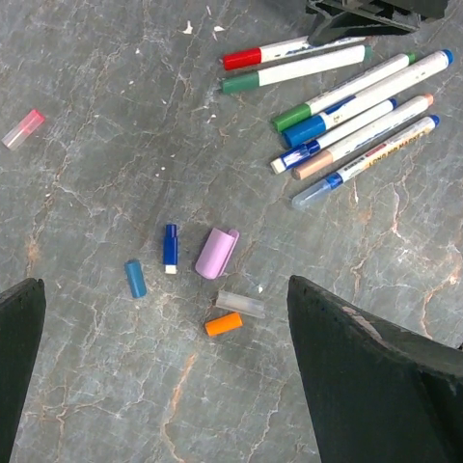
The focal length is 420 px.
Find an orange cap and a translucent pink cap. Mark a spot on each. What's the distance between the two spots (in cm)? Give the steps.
Orange cap: at (230, 322), depth ≈ 35.3 cm
Translucent pink cap: at (13, 139), depth ≈ 35.1 cm
Difference across the image ≈ 23.9 cm
Depth difference = 35.3 − 35.1 = 0.2 cm
Distance = √(difference across the image² + depth difference²) = √(23.9² + 0.2²) = 23.9 cm
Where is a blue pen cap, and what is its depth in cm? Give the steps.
Location: (133, 265)
Edge pixels: (130, 261), (140, 297)
Size in pixels = √((140 − 130)² + (297 − 261)²) = 37 px
Real size ≈ 3.2 cm
Distance from the camera = focal length × real size / size in pixels = 420 × 3.2 / 37 = 36.3 cm
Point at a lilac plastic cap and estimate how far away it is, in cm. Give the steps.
Location: (221, 243)
Edge pixels: (206, 277), (225, 232)
Size in pixels = √((225 − 206)² + (277 − 232)²) = 49 px
Real size ≈ 3.9 cm
Distance from the camera = focal length × real size / size in pixels = 420 × 3.9 / 49 = 33.4 cm
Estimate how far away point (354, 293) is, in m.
0.353
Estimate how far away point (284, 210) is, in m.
0.352
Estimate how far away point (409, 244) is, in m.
0.348
